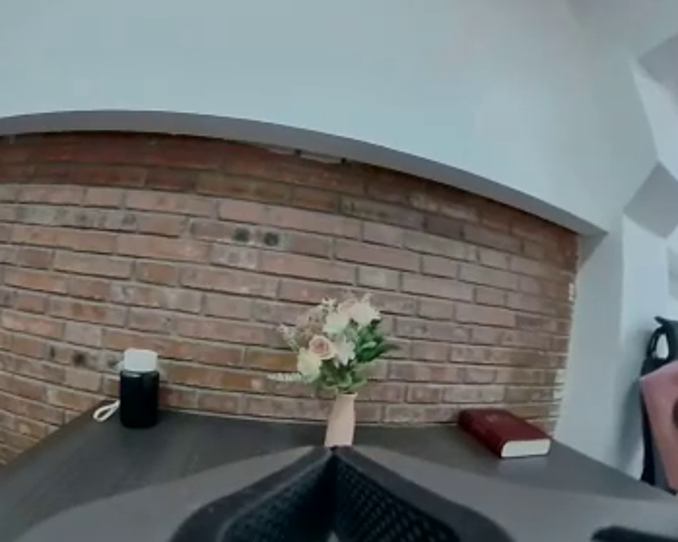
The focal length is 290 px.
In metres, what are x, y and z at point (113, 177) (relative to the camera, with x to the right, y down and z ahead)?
(-0.571, -0.251, 0.623)

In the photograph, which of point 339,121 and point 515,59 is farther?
point 515,59

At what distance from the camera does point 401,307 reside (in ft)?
2.487

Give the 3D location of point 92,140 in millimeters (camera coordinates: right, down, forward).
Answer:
(-654, -367, 615)

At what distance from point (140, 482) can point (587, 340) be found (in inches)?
50.42

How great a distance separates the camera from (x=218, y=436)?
526 millimetres

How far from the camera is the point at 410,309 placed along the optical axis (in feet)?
2.506

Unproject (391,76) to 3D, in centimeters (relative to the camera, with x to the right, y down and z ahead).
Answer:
(13.1, -48.2, 65.8)

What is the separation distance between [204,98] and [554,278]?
1162 millimetres

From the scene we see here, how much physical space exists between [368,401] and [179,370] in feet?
1.579

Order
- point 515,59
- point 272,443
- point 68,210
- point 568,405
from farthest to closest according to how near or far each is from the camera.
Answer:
point 568,405
point 515,59
point 68,210
point 272,443

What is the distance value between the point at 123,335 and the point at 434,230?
856mm

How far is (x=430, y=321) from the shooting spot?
77.3 cm

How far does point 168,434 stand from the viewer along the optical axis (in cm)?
48.2

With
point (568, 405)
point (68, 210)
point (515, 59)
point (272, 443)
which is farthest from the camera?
point (568, 405)

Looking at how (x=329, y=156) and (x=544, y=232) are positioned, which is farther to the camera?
(x=544, y=232)

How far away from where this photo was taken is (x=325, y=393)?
27.27 inches

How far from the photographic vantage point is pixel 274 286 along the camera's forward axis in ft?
2.269

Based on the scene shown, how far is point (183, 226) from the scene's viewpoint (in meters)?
0.656

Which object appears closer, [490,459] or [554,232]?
[490,459]

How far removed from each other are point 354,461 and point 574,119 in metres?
1.252

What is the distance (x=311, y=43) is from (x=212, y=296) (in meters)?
0.657

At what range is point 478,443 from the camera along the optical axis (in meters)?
0.620
